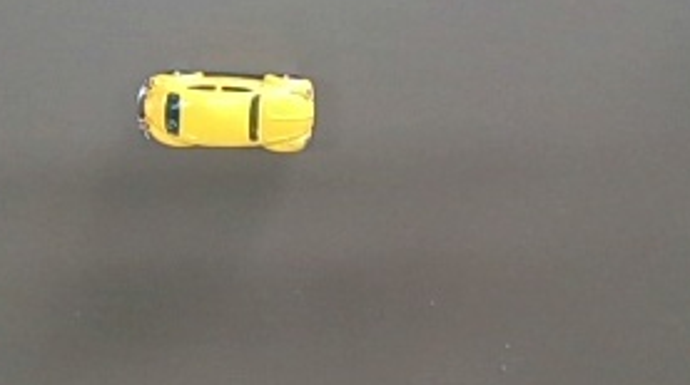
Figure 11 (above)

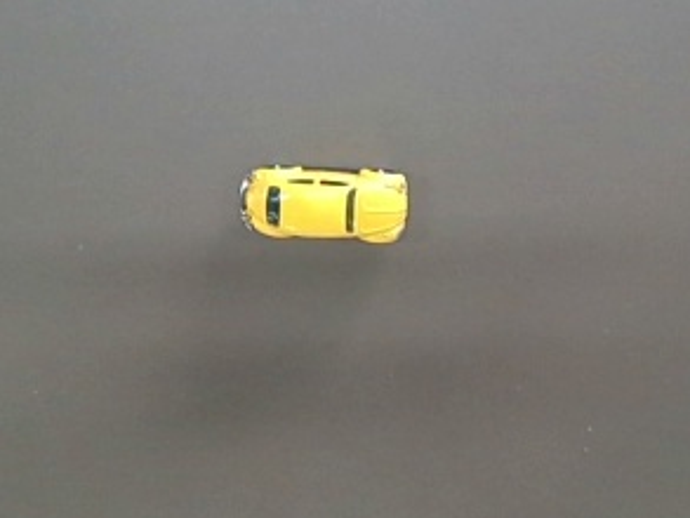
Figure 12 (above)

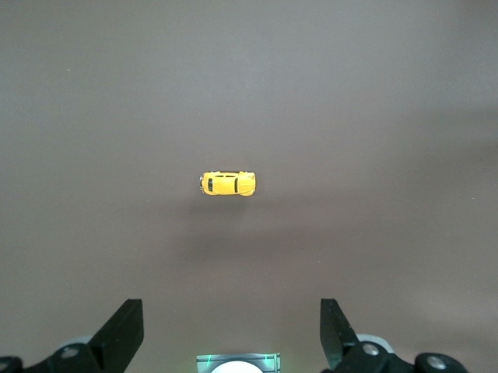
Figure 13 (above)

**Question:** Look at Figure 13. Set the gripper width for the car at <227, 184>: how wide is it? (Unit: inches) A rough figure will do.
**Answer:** 2 inches

